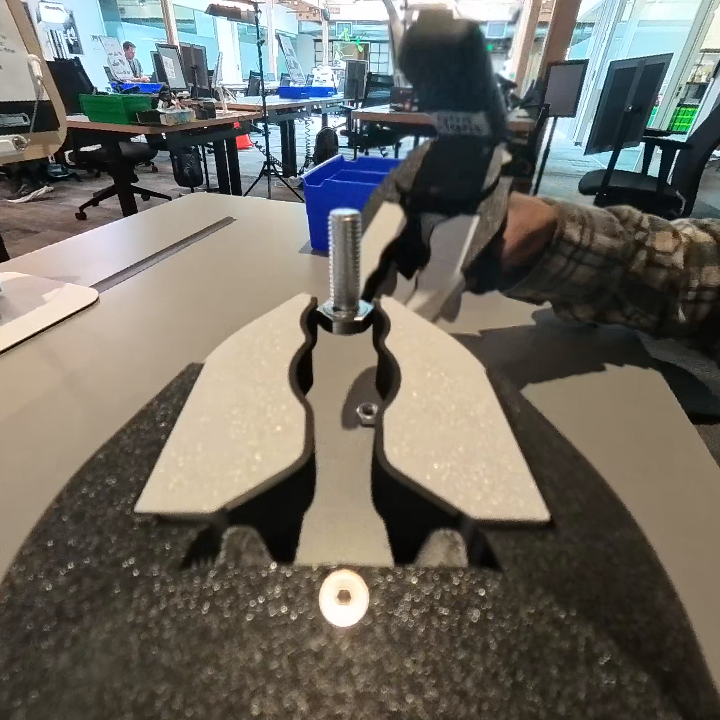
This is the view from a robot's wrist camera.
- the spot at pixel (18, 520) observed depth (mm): 222
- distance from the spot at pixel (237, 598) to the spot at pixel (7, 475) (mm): 283
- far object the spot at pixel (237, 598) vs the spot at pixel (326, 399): spot at pixel (326, 399)
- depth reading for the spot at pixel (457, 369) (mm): 95
